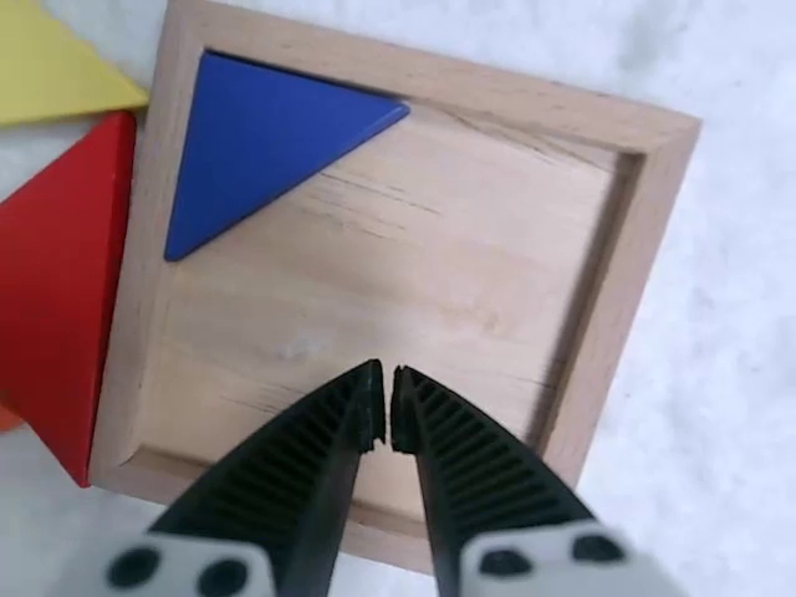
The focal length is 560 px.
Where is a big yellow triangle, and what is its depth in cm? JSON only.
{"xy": [54, 75], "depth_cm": 13.0}
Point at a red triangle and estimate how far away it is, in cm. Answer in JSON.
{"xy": [65, 223], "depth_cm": 13.4}
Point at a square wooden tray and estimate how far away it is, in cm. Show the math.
Pixel: (474, 249)
Endpoints: (127, 238), (621, 348)
Span in the image = √((621 − 127)² + (348 − 238)²) = 506 px
Actual span ≈ 12.4 cm
Depth = focal length × actual span ÷ span in the image = 560 × 12.4 ÷ 506 = 13.7 cm
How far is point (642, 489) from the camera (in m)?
0.15
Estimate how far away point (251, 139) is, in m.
0.13
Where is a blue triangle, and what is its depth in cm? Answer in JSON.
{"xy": [266, 127], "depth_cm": 13.0}
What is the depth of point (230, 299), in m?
0.14
